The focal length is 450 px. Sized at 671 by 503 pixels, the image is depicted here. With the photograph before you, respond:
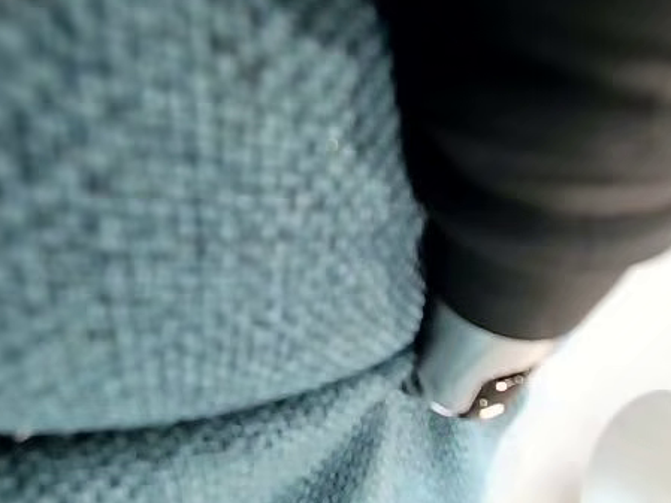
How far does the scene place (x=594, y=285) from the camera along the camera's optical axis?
6.8 cm

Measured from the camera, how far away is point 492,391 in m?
0.082

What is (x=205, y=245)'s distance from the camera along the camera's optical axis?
54mm

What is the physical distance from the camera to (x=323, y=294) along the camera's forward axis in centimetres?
6.6

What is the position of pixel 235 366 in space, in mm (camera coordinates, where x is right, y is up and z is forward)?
(-14, -16, 61)

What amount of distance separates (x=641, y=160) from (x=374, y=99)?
35 mm

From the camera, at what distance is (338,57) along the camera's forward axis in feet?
0.187

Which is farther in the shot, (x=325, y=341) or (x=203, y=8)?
(x=325, y=341)

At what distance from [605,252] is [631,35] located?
2.8 centimetres

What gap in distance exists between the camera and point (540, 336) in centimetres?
7.3

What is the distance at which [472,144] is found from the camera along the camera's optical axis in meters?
0.063

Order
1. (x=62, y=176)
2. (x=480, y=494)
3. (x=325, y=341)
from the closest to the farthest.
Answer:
(x=62, y=176), (x=325, y=341), (x=480, y=494)

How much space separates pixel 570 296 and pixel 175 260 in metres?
0.057

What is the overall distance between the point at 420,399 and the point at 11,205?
0.075 meters

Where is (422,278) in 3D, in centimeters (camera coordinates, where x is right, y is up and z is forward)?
(1.5, -0.5, 7.5)

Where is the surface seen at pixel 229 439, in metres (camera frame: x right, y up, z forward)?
(-0.015, -0.028, 0.065)

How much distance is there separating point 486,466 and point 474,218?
7.3cm

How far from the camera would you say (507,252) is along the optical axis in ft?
0.218

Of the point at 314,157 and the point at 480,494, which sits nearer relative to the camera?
the point at 314,157

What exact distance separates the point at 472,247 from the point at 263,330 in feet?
0.110

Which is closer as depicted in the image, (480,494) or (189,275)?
(189,275)

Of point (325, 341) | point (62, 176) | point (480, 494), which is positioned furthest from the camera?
point (480, 494)

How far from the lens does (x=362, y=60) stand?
2.34 inches
